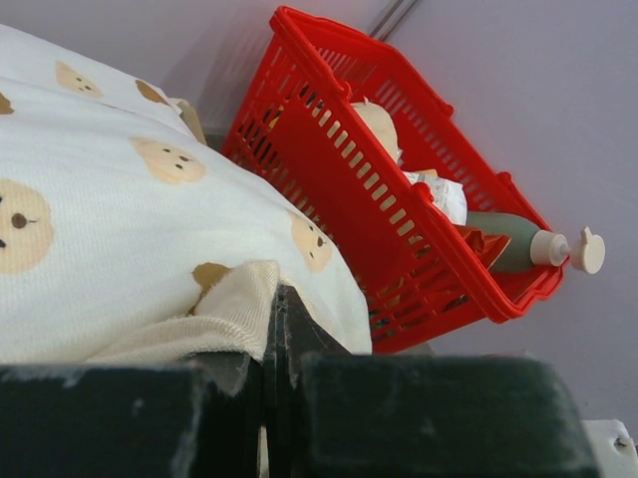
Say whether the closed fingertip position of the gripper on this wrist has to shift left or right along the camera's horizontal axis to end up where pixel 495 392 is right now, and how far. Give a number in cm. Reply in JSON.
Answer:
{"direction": "right", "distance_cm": 3.0}

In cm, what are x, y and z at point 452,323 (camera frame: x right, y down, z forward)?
(13.8, 8.9, 46.5)

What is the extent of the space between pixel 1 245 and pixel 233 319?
0.267ft

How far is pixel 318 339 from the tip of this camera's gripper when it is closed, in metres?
0.057

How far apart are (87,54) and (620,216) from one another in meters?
0.711

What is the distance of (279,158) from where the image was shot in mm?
573

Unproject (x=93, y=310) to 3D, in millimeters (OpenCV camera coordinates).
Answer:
(-74, 23, 135)

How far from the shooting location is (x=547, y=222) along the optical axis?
663 mm

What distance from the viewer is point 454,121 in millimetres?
726

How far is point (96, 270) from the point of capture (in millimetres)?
141

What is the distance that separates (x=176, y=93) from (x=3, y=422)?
66.6cm

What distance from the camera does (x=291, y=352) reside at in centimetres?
8.6

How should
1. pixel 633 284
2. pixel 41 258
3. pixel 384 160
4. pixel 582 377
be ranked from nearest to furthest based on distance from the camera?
pixel 41 258 < pixel 384 160 < pixel 633 284 < pixel 582 377

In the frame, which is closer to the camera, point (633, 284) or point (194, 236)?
point (194, 236)

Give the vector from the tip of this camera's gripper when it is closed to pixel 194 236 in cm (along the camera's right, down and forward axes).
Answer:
(-3.5, -2.0, 2.7)

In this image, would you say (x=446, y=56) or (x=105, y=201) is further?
(x=446, y=56)

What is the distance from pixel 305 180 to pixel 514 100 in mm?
356

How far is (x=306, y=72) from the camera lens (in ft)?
1.658

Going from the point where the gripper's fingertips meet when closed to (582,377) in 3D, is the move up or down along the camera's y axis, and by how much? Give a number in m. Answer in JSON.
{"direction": "down", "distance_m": 0.184}

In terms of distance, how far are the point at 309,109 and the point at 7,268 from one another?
44.1cm

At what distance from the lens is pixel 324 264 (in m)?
0.226

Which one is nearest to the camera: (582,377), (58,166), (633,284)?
(58,166)

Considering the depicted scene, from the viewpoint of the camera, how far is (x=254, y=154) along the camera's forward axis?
0.608 m

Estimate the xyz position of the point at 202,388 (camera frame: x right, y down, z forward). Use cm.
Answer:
(-1.0, 1.2, 3.5)

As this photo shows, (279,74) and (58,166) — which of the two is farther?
(279,74)

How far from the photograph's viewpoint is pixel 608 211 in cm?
61.6

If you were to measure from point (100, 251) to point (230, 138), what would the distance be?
1.692ft
